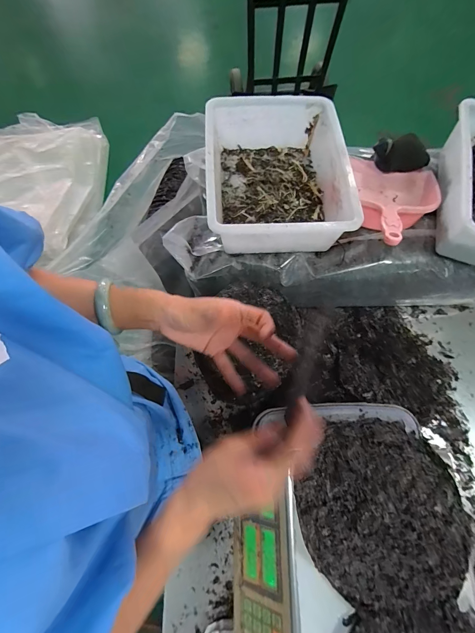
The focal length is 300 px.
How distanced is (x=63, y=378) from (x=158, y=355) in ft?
2.358

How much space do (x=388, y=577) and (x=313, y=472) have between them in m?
0.132

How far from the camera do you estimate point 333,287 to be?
2.211ft

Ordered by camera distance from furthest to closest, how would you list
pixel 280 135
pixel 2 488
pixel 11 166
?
pixel 11 166, pixel 280 135, pixel 2 488

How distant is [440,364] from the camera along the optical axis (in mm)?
720

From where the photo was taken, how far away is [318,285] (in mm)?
671

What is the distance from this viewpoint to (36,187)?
58.55 inches

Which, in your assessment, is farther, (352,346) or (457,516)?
(352,346)

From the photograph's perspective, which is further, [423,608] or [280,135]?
[280,135]

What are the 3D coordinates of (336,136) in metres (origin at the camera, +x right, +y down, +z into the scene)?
(0.202, -0.367, 0.622)

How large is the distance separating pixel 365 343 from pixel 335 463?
36.0 cm

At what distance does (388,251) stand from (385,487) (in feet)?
1.488

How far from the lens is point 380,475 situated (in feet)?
1.311

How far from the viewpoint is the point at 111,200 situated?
2.699 feet

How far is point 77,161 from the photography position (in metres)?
1.555

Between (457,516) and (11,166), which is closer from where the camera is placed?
(457,516)

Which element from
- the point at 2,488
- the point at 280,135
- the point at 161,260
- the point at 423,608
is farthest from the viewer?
the point at 161,260

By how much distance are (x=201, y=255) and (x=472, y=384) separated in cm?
68.9

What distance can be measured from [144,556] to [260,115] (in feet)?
2.613

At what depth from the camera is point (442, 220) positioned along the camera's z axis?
62.4 cm

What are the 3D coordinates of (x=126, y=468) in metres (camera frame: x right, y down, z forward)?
(-0.090, 0.124, 0.247)

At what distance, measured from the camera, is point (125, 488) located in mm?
233

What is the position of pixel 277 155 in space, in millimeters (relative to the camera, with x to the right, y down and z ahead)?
(98, -391, 741)
